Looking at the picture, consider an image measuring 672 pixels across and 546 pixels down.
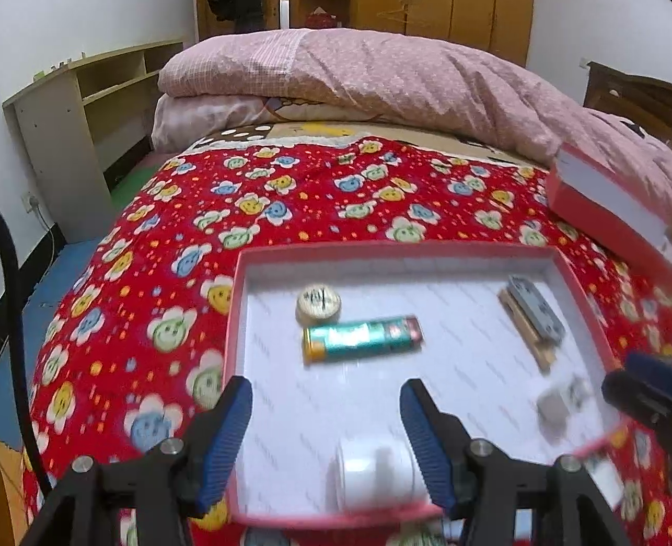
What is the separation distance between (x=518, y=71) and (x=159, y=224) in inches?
34.19

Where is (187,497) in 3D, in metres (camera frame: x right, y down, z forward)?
(-0.035, 0.053, 0.056)

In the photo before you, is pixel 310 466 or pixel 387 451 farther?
pixel 310 466

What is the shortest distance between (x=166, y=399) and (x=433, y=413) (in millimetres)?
165

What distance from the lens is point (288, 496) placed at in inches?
5.63

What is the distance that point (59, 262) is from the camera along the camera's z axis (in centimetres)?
99.2

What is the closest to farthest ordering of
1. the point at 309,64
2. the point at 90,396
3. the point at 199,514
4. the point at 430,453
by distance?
the point at 199,514
the point at 430,453
the point at 90,396
the point at 309,64

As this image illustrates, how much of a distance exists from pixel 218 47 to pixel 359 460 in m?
0.791

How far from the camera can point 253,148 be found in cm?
45.9

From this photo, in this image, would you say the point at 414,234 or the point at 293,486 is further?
the point at 414,234

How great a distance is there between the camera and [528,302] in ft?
0.728

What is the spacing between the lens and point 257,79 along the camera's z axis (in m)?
0.555

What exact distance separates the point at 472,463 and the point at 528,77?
89.9cm

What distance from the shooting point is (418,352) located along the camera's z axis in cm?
20.8

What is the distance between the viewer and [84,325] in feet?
0.666

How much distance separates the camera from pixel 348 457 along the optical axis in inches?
5.06

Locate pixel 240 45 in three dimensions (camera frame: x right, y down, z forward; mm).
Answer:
(-209, -529, 577)

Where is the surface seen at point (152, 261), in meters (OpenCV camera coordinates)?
(-0.168, -0.014, 0.262)

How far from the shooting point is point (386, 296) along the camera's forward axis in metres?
0.238

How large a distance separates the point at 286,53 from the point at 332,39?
13.3cm

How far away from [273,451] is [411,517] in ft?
0.282

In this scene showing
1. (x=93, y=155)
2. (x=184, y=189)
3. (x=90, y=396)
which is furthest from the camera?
(x=93, y=155)

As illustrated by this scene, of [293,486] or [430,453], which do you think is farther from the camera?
[293,486]
